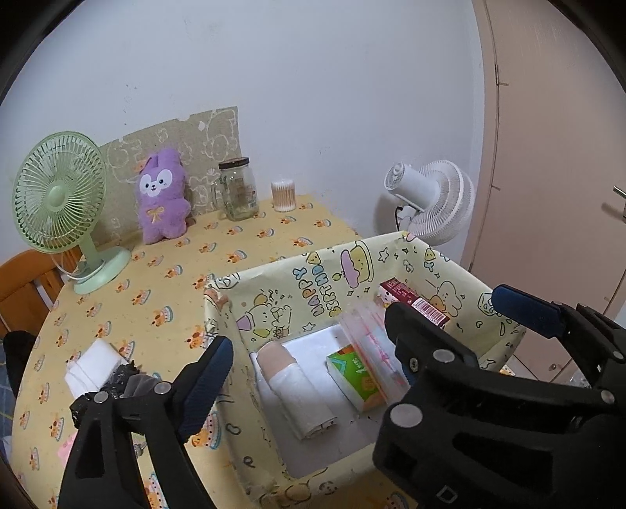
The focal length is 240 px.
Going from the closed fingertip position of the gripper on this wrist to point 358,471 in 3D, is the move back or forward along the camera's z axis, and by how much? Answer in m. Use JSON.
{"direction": "back", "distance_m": 0.063}

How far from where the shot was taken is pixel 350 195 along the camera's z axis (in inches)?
29.51

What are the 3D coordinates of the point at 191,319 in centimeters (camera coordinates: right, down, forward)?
(-15.8, 5.7, 27.5)

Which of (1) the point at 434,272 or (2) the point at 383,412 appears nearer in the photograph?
(2) the point at 383,412

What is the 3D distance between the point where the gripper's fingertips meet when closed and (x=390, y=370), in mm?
69

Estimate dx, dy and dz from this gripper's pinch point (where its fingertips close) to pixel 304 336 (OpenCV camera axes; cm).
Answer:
(-1.1, 2.6, 9.9)

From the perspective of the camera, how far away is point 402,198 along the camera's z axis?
2.101ft

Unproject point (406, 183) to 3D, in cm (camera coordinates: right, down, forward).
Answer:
(24.8, -24.8, 59.2)

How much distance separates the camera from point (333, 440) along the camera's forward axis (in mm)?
150

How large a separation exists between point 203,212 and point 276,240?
303 millimetres

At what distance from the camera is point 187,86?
39.2 centimetres

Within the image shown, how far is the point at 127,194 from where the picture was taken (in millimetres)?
467

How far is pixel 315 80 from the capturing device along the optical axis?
1.658 ft

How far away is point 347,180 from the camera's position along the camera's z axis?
71.7 centimetres

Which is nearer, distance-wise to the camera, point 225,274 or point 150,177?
point 225,274

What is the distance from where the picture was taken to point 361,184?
2.436 feet

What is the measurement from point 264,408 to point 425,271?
18.3cm

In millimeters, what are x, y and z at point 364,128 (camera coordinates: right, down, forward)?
(152, -450, 639)

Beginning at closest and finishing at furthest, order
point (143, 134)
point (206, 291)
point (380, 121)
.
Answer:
point (206, 291), point (143, 134), point (380, 121)

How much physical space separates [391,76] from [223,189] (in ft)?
2.12

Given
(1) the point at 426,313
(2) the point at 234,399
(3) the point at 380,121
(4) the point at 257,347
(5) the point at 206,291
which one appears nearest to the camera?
(2) the point at 234,399

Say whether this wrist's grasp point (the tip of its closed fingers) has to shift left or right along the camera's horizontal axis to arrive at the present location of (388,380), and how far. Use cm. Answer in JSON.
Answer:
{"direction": "right", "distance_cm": 5.2}

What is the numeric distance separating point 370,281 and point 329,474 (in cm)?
18.2

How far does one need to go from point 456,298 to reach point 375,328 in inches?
2.89

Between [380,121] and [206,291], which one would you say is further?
[380,121]

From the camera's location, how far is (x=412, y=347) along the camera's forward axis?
7.5cm

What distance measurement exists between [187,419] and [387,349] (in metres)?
0.14
